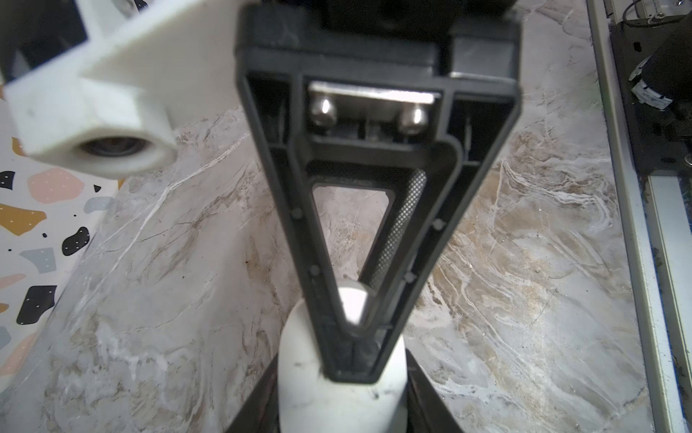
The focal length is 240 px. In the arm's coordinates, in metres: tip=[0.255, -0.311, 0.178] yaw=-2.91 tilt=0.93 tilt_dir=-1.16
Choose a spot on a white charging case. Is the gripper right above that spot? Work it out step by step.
White charging case: pixel (307, 397)
Where the gripper would land: (339, 369)
Error right in the image ~ -0.003 m
Error up in the image ~ -0.005 m
Image right, in the arm's axes = (cos(yaw), sin(yaw)) = (cos(-2.91), sin(-2.91)) = (-0.973, -0.230)
Image up, in the arm's axes = (-sin(yaw), cos(yaw)) = (0.230, -0.973)
Move = error right * image right + error up * image up = -0.003 * (-0.973, -0.230) + (-0.005) * (0.230, -0.973) = (0.002, 0.006) m
Target = tip + move = (0.255, -0.311) + (0.002, 0.006) = (0.257, -0.305) m
Length of the move = sqrt(0.002**2 + 0.006**2) = 0.006 m
Lined up (within 0.02 m)? 0.006 < 0.02, so yes
